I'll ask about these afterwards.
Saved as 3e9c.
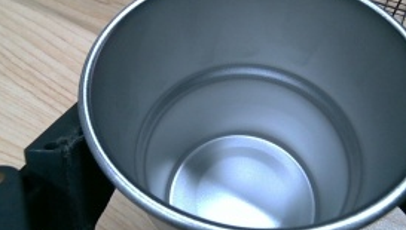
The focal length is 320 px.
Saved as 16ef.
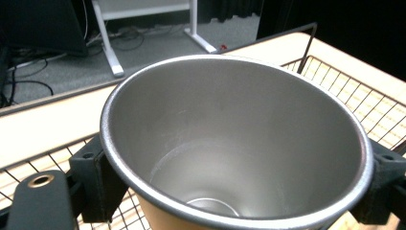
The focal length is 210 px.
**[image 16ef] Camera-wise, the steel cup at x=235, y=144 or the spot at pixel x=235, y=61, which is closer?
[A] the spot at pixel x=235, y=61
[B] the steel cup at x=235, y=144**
A

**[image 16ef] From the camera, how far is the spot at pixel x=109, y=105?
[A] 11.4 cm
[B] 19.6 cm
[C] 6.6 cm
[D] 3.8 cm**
C

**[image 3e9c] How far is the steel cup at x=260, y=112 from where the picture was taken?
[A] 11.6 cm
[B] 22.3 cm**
A

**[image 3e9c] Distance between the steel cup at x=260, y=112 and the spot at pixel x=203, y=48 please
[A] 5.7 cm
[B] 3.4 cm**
B

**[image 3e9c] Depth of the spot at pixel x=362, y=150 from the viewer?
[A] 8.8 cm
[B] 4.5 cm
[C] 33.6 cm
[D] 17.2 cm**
A

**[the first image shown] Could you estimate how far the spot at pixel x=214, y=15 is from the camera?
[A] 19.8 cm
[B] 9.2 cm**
B

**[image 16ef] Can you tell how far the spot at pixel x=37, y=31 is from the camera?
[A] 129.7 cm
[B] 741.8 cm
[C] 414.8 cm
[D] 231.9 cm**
A

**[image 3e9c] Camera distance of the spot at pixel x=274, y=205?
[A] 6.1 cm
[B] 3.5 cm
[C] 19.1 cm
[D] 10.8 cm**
D

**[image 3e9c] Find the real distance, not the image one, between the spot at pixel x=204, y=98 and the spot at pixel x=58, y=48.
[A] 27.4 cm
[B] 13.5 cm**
B

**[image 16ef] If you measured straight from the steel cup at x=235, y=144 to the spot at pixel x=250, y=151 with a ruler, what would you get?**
0.9 cm

